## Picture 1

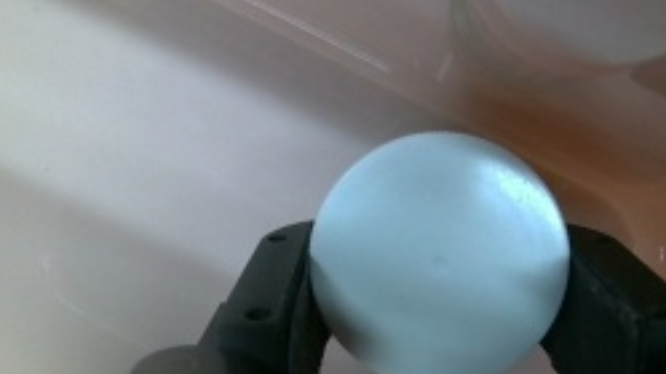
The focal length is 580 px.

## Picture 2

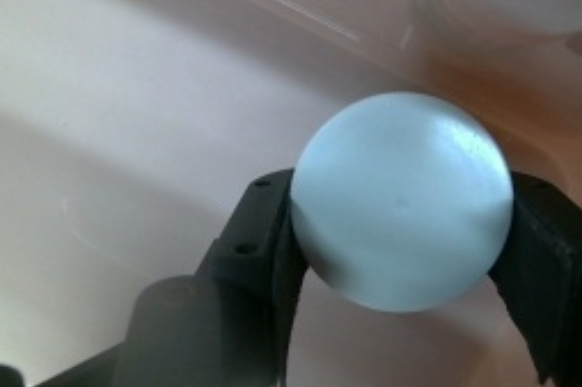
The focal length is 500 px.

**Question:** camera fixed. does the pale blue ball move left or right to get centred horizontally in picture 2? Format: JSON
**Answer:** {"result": "left"}

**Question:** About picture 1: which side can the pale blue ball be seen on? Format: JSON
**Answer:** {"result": "right"}

